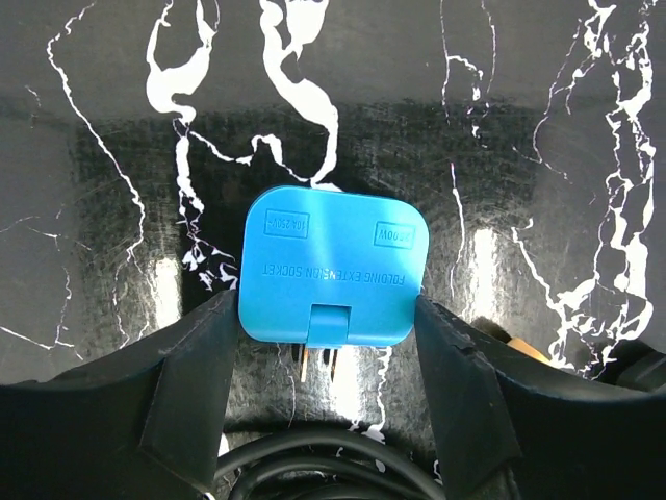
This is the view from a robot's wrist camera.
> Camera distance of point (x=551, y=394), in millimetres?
63mm.
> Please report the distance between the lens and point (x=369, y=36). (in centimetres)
14.3cm.
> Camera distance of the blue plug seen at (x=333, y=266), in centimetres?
13.9cm.
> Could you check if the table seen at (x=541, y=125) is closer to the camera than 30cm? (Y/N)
Y.
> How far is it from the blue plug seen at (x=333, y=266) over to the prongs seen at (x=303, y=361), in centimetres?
4.7cm.
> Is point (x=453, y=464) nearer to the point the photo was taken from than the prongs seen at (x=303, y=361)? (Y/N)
Y.
